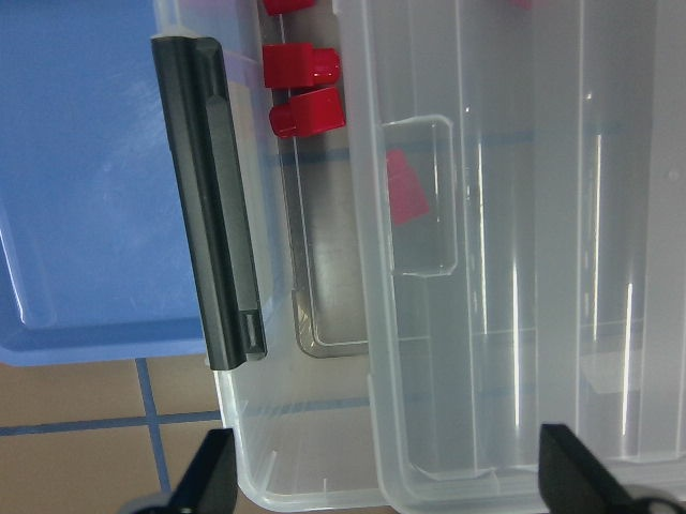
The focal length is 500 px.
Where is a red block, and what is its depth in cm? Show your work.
Location: (313, 112)
Edge pixels: (271, 124), (341, 105)
Size in the image = sqrt((341 - 271)^2 + (124 - 105)^2) = 73 px
Actual size: about 5.7 cm
Depth = focal length * actual size / size in the image = 500 * 5.7 / 73 = 39.0 cm
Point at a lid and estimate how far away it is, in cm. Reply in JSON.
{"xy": [525, 297], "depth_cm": 46.0}
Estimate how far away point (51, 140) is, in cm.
42.4
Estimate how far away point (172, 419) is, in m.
0.486
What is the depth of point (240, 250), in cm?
27.5
